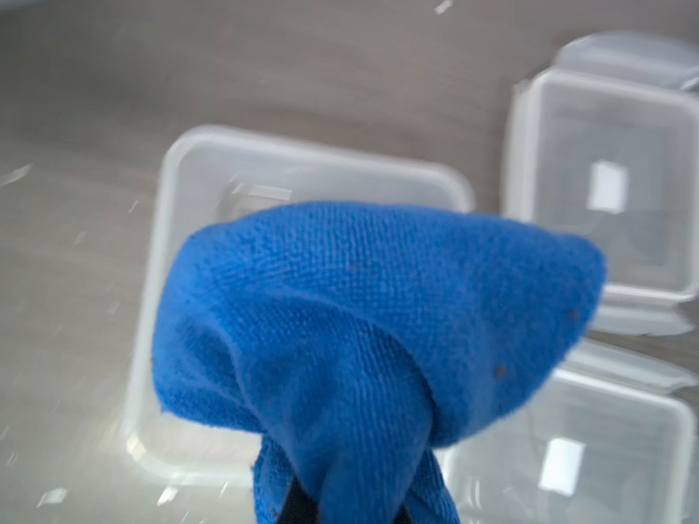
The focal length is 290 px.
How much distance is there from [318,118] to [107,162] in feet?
0.53

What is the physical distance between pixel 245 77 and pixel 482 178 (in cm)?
20.5

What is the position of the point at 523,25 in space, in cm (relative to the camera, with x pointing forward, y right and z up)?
(25.4, 15.2, 19.2)

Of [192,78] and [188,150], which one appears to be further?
[192,78]

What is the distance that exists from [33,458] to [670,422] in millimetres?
483

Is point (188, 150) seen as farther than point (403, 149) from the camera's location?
No

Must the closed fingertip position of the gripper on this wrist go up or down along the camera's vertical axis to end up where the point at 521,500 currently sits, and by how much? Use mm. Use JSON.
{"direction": "down", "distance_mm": 122}

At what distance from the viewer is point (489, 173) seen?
24.3 centimetres

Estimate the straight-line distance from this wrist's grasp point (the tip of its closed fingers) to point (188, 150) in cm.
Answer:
15.1

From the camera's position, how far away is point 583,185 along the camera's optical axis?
0.25m

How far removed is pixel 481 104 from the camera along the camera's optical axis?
246mm

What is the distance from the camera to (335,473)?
0.06 meters

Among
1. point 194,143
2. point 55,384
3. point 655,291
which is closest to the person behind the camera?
point 194,143

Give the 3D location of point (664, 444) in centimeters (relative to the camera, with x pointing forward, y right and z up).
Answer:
(23.2, 25.7, -13.9)

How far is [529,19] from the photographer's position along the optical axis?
0.25m

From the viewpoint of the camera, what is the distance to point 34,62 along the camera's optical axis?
22.6 centimetres

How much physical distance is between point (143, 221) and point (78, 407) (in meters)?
0.13

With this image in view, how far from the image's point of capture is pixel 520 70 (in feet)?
0.82

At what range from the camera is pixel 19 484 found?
20.7 cm

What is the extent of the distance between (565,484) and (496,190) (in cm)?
22.6

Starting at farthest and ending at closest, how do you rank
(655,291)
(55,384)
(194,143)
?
(655,291) → (55,384) → (194,143)

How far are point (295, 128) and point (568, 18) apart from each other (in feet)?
0.85

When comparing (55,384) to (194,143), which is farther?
(55,384)

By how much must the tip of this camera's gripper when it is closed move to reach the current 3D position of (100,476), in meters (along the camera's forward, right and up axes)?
(0.116, -0.179, -0.091)

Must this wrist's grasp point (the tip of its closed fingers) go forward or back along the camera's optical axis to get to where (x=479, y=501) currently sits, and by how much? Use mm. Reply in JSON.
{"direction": "forward", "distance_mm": 127}

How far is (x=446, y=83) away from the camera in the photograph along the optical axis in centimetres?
24.5

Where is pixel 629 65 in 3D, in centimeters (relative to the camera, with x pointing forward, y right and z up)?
(25.8, 25.1, 16.4)
